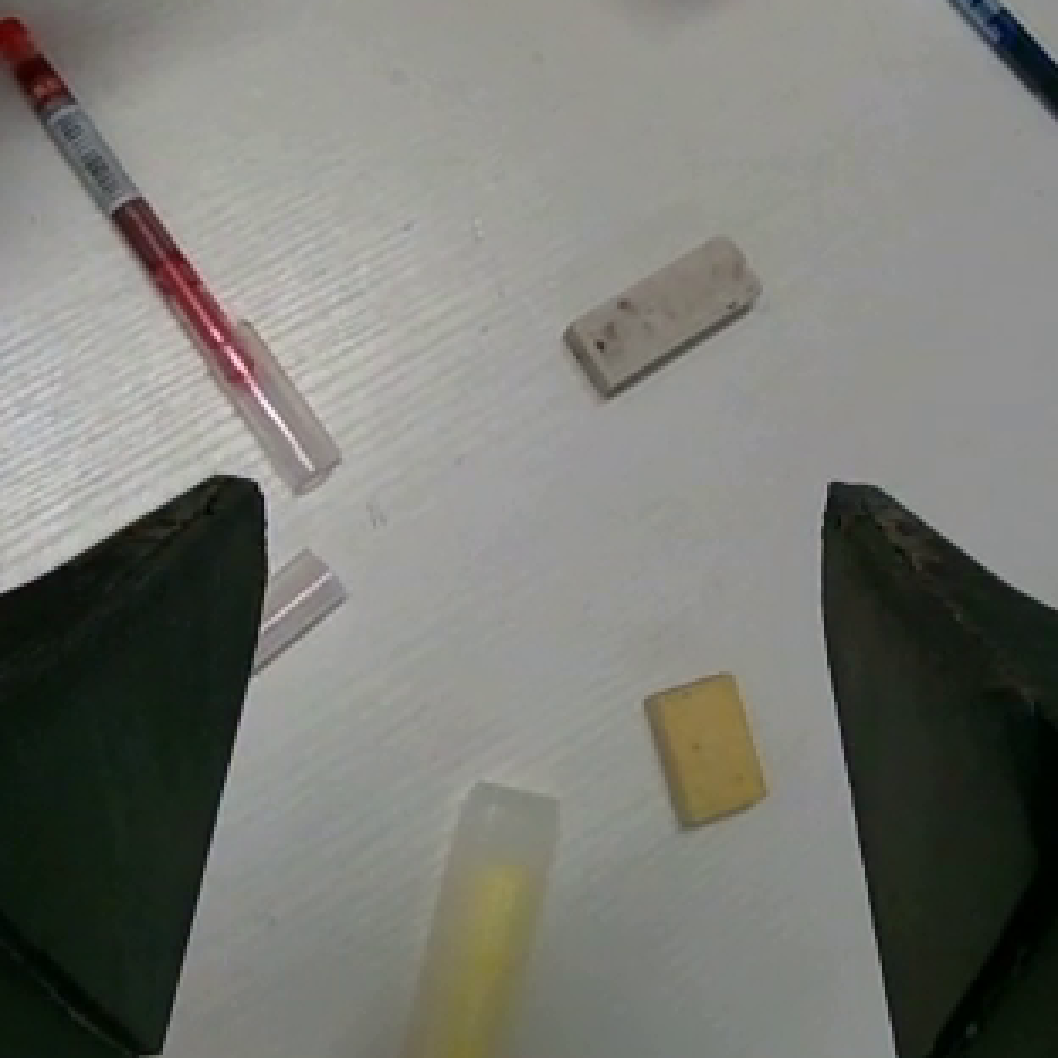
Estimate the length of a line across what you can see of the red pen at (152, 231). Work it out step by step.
Physical size ≈ 14.2 cm
Edge pixels: (10, 23), (321, 479)
Size in pixels = √((321 − 10)² + (479 − 23)²) = 552 px
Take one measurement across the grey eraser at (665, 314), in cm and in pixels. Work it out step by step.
Physical size ≈ 5.7 cm
Edge pixels: (580, 366), (749, 264)
Size in pixels = √((749 − 580)² + (366 − 264)²) = 197 px
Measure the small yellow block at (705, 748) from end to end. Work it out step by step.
Physical size ≈ 3.3 cm
Edge pixels: (688, 687), (725, 814)
Size in pixels = √((725 − 688)² + (814 − 687)²) = 132 px
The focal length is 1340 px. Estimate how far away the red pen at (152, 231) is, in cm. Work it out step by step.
Depth = focal length × physical size / size in pixels = 1340 × 14.2 / 552 = 34.5 cm
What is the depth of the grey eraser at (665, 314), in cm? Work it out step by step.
Depth = focal length × physical size / size in pixels = 1340 × 5.7 / 197 = 38.8 cm
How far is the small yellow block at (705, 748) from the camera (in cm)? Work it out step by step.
Depth = focal length × physical size / size in pixels = 1340 × 3.3 / 132 = 33.5 cm
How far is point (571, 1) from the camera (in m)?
0.39
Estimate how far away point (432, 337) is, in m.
0.35
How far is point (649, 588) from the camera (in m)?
0.35
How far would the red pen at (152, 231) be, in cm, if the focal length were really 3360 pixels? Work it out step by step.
Depth = focal length × physical size / size in pixels = 3360 × 14.2 / 552 = 86.4 cm
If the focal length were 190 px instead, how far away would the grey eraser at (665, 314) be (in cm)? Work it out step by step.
Depth = focal length × physical size / size in pixels = 190 × 5.7 / 197 = 5.5 cm
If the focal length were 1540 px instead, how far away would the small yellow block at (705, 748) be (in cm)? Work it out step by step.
Depth = focal length × physical size / size in pixels = 1540 × 3.3 / 132 = 38.5 cm
